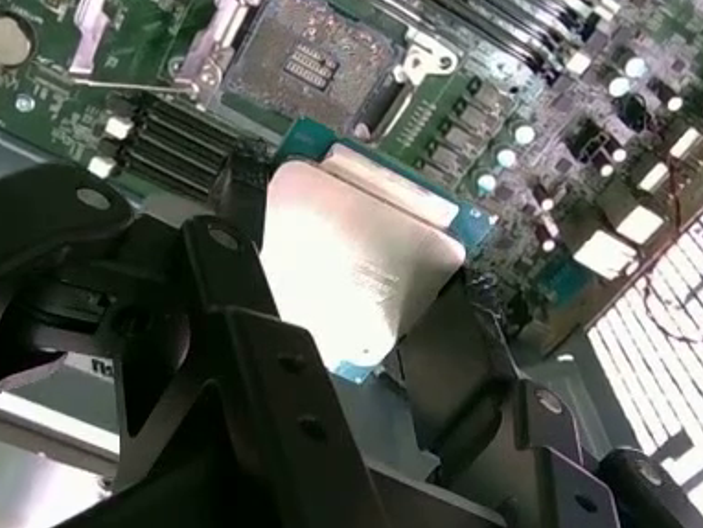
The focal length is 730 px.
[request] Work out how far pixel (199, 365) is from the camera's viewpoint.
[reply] About 89mm.
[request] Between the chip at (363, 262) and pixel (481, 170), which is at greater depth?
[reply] Pixel (481, 170).
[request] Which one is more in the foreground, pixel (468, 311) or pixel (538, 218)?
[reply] Pixel (468, 311).
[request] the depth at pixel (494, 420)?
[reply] About 121mm.
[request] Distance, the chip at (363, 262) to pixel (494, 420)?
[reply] About 44mm.
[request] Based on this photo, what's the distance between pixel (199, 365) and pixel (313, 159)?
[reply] About 60mm.
